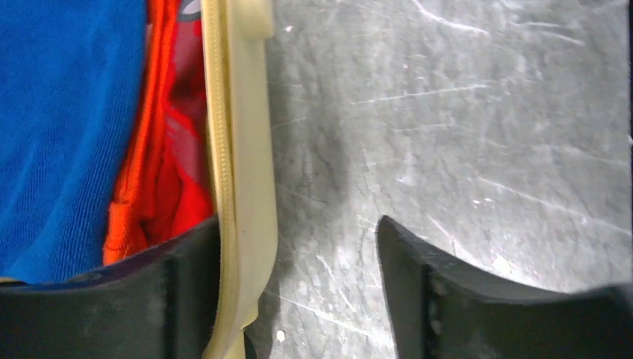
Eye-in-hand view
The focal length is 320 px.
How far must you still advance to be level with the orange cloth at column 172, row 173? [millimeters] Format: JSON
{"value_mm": 23}
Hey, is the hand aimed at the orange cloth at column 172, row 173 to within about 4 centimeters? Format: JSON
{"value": false}
